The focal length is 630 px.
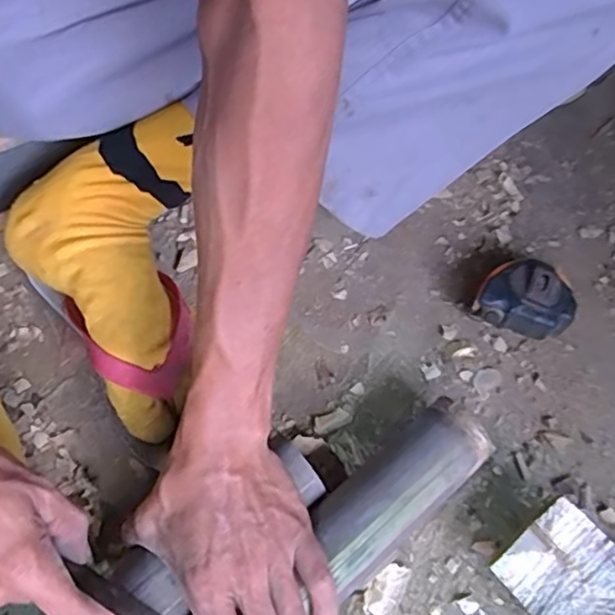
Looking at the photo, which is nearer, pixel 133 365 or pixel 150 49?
pixel 150 49

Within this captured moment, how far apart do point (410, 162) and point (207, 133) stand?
0.18 metres

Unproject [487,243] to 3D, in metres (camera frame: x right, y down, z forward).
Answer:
(0.149, -0.053, 0.521)

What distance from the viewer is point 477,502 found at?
1.398 ft

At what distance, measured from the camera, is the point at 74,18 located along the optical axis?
13.92 inches

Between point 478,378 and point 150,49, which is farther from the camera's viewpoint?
point 478,378

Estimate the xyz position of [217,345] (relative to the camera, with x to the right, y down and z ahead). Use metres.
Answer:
(-0.046, 0.020, 0.322)

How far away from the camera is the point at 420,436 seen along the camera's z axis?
40.0 centimetres

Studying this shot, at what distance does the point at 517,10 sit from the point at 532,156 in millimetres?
241

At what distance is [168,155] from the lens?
409 mm

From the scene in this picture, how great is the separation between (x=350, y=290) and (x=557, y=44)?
22.9 cm

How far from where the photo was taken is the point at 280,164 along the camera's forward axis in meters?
0.28

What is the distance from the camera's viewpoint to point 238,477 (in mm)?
349

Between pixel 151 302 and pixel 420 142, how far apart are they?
0.21m

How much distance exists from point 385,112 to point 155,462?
270mm

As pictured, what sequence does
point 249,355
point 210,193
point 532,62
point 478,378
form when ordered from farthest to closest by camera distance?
point 478,378 > point 532,62 > point 249,355 > point 210,193

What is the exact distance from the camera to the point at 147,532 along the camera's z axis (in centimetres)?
36.0

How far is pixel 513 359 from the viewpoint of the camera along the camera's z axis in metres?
0.47

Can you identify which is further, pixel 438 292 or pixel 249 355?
pixel 438 292

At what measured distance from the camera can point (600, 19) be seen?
13.32 inches

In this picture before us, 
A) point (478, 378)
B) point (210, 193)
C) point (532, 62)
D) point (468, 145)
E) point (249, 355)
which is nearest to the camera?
point (210, 193)

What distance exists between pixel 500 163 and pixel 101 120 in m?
0.34

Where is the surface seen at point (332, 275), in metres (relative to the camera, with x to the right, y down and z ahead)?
(0.020, -0.026, 0.511)
